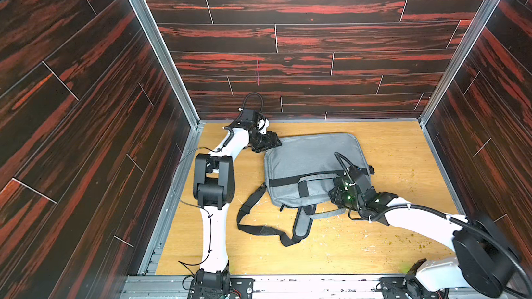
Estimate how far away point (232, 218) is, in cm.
89.9
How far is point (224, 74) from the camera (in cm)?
103.3
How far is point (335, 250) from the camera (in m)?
0.836
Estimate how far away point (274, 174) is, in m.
0.959
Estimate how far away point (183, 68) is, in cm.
101.8
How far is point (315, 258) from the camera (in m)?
0.819
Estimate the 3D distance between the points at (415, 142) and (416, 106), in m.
0.195
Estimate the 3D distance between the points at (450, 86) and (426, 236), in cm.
79.5
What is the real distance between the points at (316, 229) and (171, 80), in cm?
86.3
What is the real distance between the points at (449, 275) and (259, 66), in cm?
92.3
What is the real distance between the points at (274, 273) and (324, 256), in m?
0.176
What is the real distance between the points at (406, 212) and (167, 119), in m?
0.976
